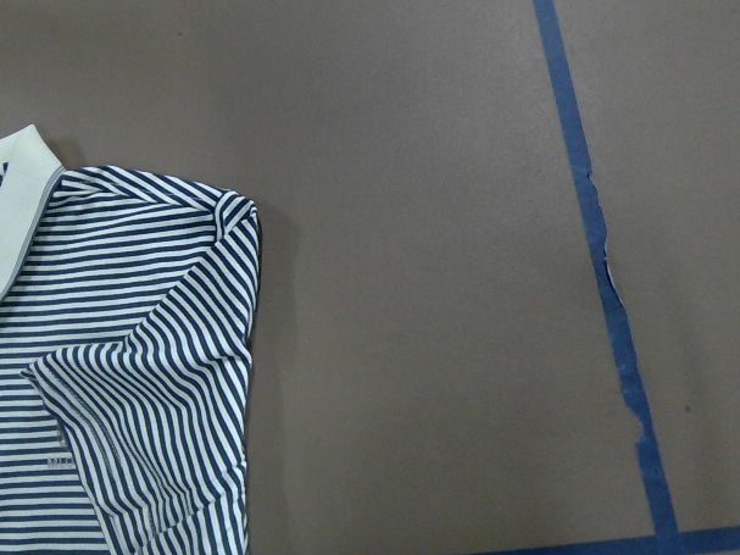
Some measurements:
| lens-to-spot at x=579, y=447 distance (cm) | 27 |
| the spot at x=613, y=414 z-depth (cm) | 26 |
| range the spot at x=613, y=414 to the spot at x=528, y=372 (cm) | 4 |
